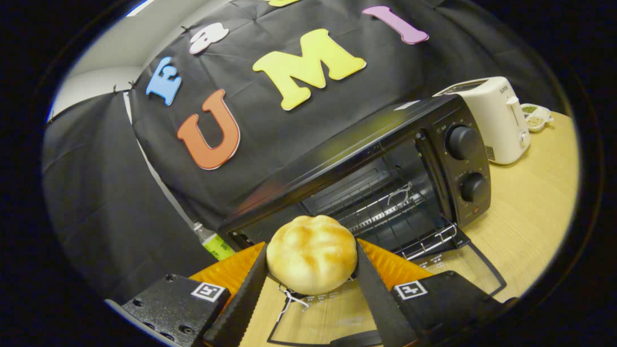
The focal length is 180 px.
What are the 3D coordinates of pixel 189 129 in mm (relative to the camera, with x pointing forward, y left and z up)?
(649, 508, 221)

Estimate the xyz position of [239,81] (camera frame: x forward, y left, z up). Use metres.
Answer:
(0.592, 0.268, 0.410)

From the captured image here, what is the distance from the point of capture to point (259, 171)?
62.2cm

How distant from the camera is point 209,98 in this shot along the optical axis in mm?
619

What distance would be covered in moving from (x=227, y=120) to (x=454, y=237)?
2.414ft

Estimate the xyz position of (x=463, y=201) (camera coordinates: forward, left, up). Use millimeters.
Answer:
(153, -177, -35)

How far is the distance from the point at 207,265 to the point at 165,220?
29.9 centimetres

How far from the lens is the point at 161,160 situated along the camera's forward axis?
26.43 inches

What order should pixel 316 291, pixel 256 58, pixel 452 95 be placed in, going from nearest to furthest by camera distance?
pixel 316 291 < pixel 452 95 < pixel 256 58

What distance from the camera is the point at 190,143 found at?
0.657 meters

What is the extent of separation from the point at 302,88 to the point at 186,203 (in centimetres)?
75.8

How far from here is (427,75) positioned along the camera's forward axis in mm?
451

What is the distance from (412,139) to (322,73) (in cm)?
52.0

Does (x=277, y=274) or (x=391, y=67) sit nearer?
(x=277, y=274)

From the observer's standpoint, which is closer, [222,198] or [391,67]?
[391,67]

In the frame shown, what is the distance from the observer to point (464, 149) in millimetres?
126

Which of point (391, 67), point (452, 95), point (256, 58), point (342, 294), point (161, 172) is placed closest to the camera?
point (452, 95)

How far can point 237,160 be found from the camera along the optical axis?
0.631 m

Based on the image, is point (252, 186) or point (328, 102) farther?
point (252, 186)

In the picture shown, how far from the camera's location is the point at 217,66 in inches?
23.43

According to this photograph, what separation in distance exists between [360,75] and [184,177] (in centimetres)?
83.0

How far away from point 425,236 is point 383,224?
3.30 inches

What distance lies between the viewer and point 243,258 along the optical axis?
11.1 centimetres
